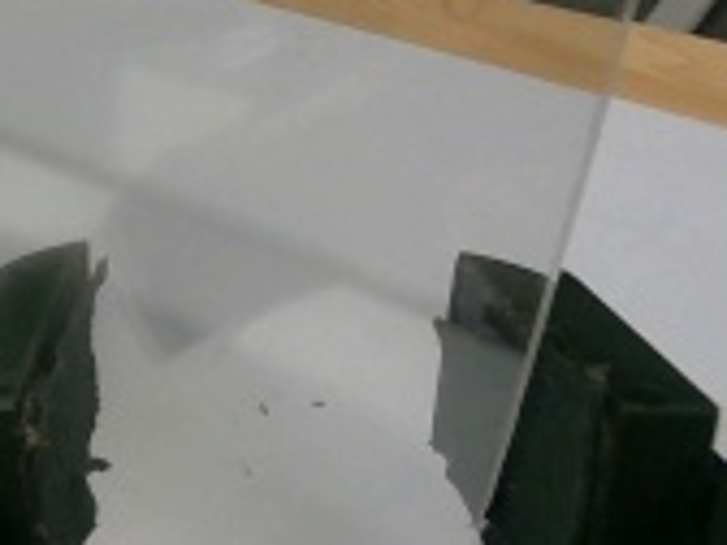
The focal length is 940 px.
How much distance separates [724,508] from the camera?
2.87 inches

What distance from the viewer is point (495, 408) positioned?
0.272 feet

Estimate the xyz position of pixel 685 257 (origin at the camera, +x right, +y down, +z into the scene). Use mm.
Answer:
(92, -4, 299)

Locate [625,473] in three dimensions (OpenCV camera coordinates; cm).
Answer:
(2.0, 1.6, 7.8)

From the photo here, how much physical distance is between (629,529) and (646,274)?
22.4 centimetres

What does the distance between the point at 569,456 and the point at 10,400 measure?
0.05 metres

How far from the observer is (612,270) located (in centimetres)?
29.5

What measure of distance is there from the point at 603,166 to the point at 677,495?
26.0cm

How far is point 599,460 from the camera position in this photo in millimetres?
78

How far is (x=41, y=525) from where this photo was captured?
73 mm

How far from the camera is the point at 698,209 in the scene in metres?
0.32

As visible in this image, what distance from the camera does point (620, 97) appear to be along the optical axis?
386mm

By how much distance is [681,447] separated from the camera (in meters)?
0.08

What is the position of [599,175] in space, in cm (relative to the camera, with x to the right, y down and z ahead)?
(7.4, -3.2, 32.5)

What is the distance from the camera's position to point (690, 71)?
399 millimetres

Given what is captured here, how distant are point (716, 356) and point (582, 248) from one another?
0.05 metres
